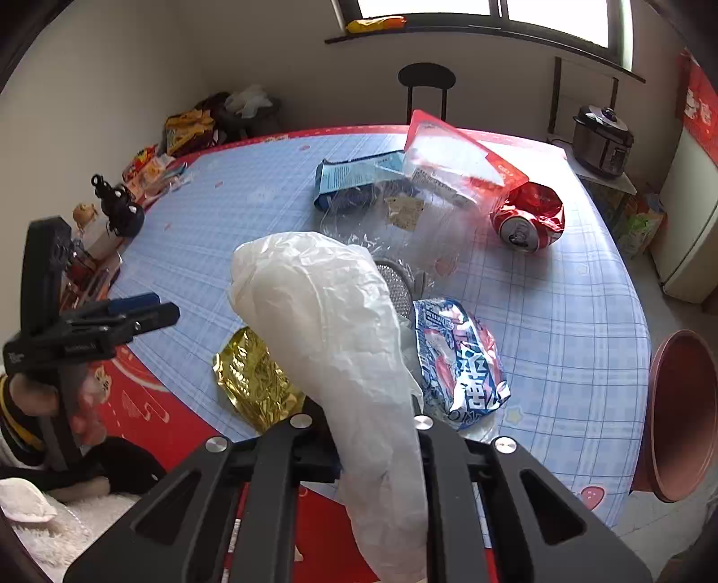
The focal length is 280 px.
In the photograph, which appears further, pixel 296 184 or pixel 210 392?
pixel 296 184

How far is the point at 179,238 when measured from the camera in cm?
48.3

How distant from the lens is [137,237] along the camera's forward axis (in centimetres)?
57.3

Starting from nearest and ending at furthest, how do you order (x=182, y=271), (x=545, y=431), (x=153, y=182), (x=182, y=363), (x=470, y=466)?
(x=470, y=466)
(x=545, y=431)
(x=182, y=363)
(x=182, y=271)
(x=153, y=182)

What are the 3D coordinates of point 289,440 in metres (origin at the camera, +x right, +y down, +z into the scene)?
(-0.020, 0.042, 0.072)

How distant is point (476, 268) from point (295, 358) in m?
0.266

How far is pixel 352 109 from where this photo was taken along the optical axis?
117.2cm

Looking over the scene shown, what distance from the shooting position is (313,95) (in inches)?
44.29

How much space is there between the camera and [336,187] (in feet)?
1.206

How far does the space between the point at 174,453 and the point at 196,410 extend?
0.071 m

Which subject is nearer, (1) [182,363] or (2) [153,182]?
(1) [182,363]

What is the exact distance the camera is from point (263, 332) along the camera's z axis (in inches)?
3.46

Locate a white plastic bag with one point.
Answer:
[332, 341]

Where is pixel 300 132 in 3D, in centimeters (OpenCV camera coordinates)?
(-14.7, -43.1, 61.6)

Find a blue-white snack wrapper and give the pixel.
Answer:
[462,354]

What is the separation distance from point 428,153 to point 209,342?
36.4 centimetres

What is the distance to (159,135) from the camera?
912mm

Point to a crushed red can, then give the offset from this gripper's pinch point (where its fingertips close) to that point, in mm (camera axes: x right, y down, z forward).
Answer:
(530, 215), offset (187, -126, 119)

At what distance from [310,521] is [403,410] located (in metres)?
0.220

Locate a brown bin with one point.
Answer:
[682, 431]

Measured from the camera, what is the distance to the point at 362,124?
1245 millimetres
